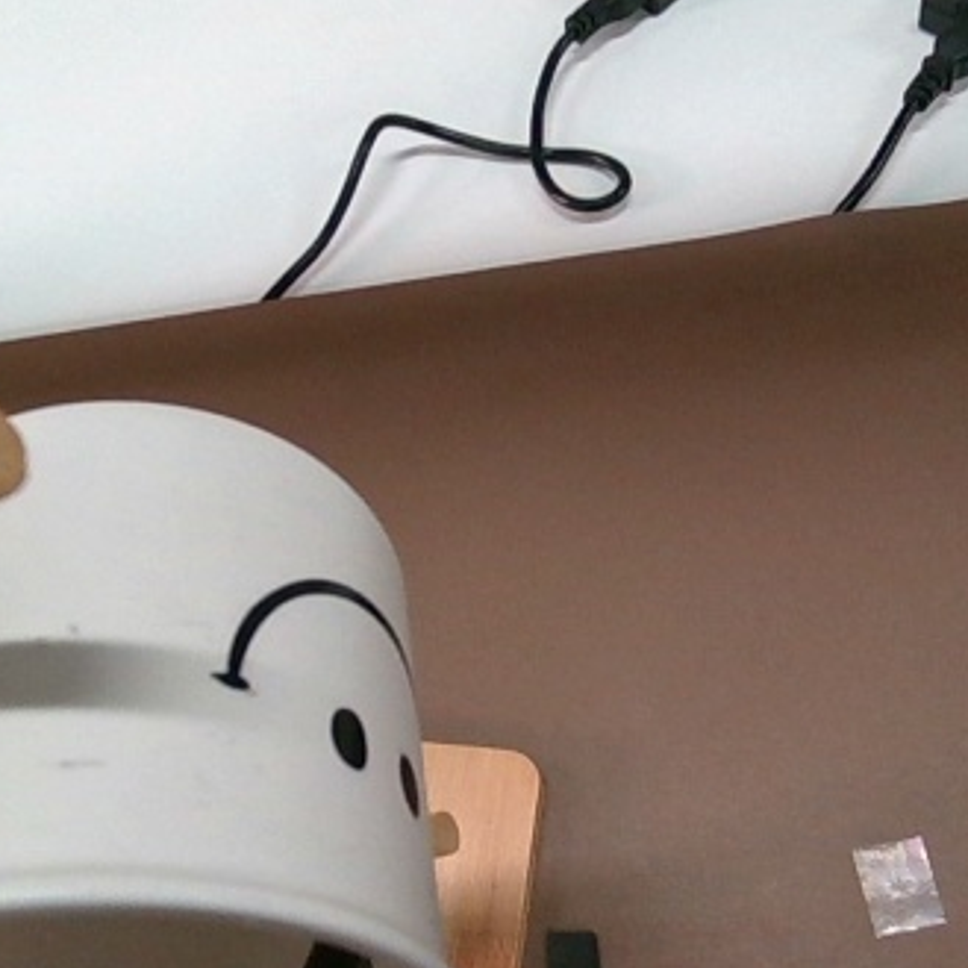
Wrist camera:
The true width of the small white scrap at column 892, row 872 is 24mm.
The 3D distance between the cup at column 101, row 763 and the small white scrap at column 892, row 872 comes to 322mm.
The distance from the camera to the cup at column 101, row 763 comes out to 125mm.
